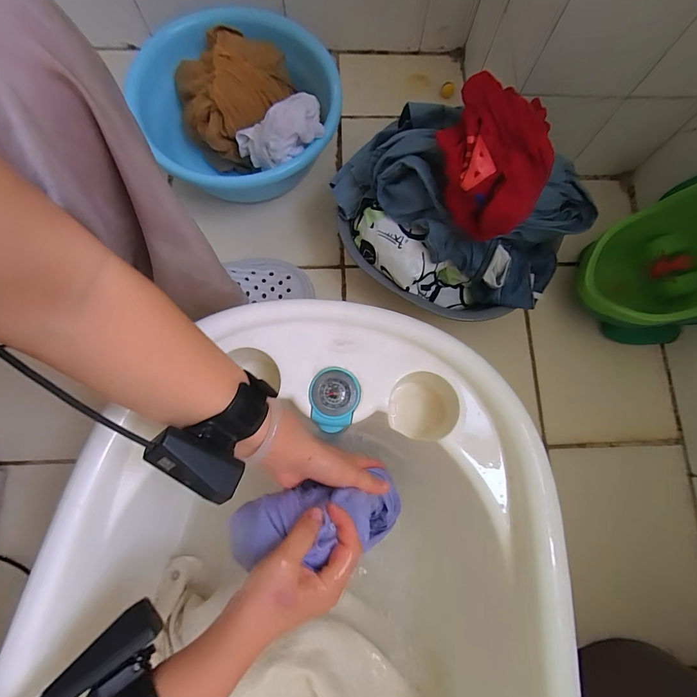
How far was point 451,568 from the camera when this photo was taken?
444mm

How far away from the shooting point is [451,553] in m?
0.447

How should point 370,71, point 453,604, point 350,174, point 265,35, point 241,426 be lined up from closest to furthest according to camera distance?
point 241,426 < point 453,604 < point 350,174 < point 265,35 < point 370,71

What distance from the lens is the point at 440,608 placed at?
0.438 m

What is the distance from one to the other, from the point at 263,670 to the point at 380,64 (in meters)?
0.952

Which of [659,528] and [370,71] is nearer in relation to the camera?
[659,528]

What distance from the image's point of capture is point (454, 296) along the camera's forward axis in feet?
1.729

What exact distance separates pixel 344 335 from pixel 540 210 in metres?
0.283

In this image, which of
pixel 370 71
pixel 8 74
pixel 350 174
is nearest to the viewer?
pixel 8 74

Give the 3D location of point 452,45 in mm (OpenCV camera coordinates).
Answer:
(211, -615, 730)

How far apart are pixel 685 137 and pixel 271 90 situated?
0.654m

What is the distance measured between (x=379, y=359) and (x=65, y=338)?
24.9 cm

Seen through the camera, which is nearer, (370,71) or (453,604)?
(453,604)

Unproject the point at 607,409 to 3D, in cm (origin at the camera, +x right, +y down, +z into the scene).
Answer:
(41.8, 9.8, 58.2)

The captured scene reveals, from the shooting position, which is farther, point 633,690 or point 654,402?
point 654,402

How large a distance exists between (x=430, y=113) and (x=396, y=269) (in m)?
0.181

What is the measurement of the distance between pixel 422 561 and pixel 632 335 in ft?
1.589

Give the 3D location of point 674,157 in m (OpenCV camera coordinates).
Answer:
(0.543, -0.318, 0.598)

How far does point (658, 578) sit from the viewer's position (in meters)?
0.522

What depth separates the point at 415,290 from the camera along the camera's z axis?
495 mm

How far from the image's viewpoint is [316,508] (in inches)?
13.37

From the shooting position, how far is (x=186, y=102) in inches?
22.99

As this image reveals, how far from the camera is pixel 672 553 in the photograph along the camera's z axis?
20.95 inches
